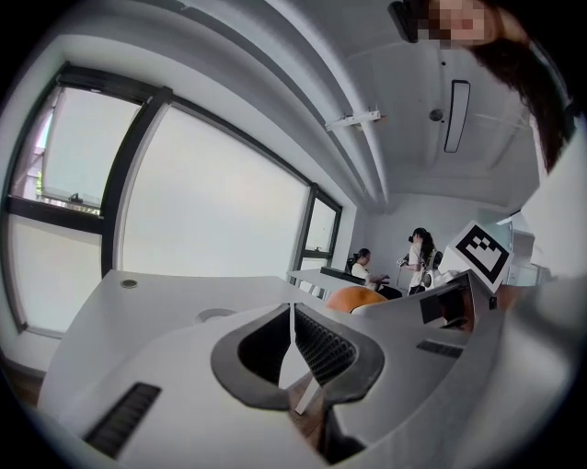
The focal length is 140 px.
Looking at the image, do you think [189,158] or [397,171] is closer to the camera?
[189,158]

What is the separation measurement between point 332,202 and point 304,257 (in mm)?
962

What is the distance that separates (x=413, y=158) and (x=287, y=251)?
10.490 feet

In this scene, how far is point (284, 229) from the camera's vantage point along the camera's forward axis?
4.875 ft

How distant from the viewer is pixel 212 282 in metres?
0.561

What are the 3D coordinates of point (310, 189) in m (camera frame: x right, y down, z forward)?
(0.207, -0.545, 1.639)

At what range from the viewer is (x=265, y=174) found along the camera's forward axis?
1.200 meters

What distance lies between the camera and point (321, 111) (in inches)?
31.49

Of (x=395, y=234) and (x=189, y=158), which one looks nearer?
(x=189, y=158)

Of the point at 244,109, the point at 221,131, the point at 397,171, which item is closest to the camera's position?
the point at 244,109

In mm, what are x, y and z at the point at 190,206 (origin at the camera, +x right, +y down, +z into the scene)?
(-683, -188, 794)

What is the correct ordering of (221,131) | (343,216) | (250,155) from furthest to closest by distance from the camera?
1. (343,216)
2. (250,155)
3. (221,131)

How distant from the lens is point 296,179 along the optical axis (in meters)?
1.509

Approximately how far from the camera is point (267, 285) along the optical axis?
28.01 inches

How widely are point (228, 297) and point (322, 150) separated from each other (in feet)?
4.636

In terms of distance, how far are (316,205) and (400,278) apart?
86.60 inches

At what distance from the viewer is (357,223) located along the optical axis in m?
2.298

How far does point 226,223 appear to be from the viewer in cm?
101.0

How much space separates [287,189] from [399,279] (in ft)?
8.684

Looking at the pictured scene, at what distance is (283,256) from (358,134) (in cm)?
143.0

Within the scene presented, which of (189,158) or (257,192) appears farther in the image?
(257,192)

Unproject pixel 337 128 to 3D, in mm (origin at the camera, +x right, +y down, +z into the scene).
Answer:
(342, -836, 908)

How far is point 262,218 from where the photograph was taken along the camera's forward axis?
1254 millimetres
